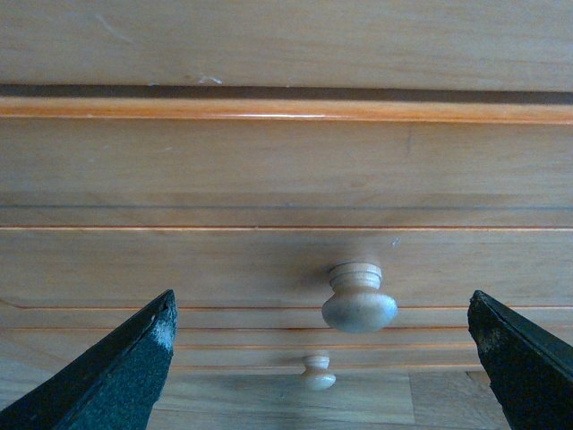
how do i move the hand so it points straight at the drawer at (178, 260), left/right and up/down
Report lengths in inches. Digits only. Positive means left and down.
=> +1.7, +0.0
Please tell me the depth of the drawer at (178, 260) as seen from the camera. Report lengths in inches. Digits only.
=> 4.5
